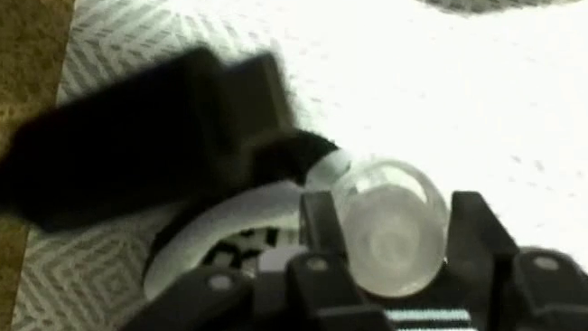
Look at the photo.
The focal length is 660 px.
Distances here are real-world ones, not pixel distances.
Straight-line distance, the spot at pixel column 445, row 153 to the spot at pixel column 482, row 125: 25 millimetres.
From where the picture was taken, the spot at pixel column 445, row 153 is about 372 millimetres away.
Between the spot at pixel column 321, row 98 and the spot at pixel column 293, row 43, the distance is 33 millimetres.
